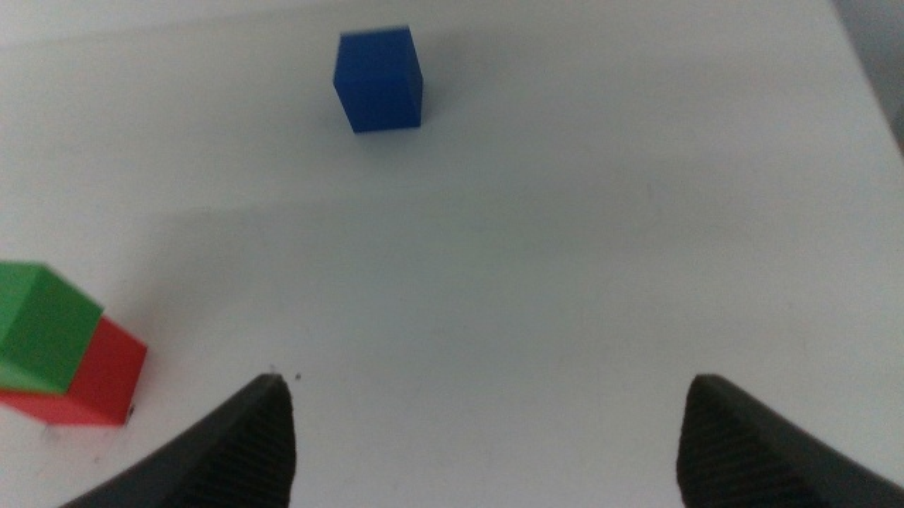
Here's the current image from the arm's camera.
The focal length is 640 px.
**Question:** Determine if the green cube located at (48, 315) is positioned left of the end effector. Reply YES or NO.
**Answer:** YES.

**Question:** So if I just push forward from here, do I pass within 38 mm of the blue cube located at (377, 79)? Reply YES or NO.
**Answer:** NO.

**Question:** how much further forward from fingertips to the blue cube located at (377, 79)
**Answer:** Approx. 34 cm.

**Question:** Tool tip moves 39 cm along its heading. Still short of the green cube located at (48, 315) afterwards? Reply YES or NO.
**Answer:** NO.

